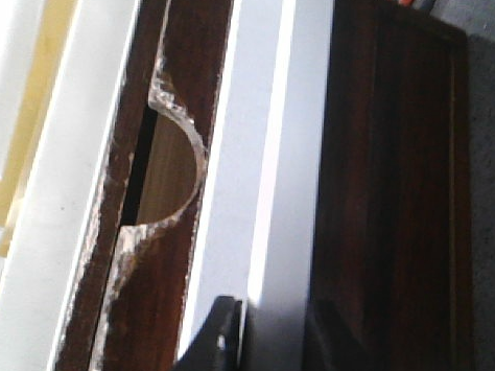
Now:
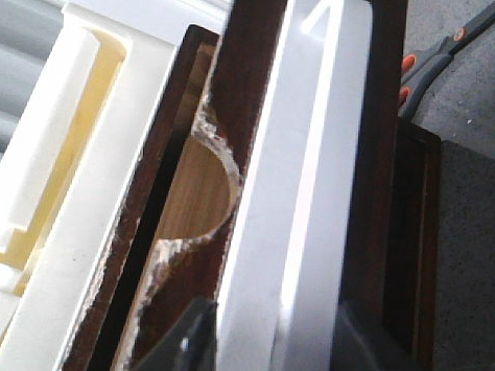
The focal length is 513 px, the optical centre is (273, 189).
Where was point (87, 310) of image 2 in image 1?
[85, 266]
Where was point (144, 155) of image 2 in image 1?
[129, 78]
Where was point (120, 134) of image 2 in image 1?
[97, 54]
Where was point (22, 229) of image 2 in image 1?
out of view
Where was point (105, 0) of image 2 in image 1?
out of view
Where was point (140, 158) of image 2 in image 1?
[124, 82]
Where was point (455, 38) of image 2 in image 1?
out of view
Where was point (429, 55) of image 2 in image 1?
out of view
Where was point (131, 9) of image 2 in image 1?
out of view
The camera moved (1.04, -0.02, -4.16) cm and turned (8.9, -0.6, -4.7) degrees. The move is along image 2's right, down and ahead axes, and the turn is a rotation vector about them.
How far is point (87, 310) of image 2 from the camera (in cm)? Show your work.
Match in image 1: (85, 266)
Lens distortion: small
With the camera's turn undone = (85, 266) rotated by (-8.9, 0.6, 4.7) degrees = (76, 333)
Parallax in y = 333 - 310 = 23 px
Pixels from centre = 333 - 189 = 144 px
Depth = (focal length × move down - pixels from centre × move ahead) / parallax = (513 × (-0.02) - 144 × (-4.16)) / 23 = (-10.26 - (-599.04)) / 23 = 588.78 / 23 = 25.6 cm
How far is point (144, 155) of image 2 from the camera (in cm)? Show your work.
Match in image 1: (129, 78)
Lens distortion: small
With the camera's turn undone = (129, 78) rotated by (-8.9, 0.6, 4.7) degrees = (144, 149)
Parallax in y = 149 - 155 = -6 px, too small to triangulate
Depth by eye ≈ 29.5 cm
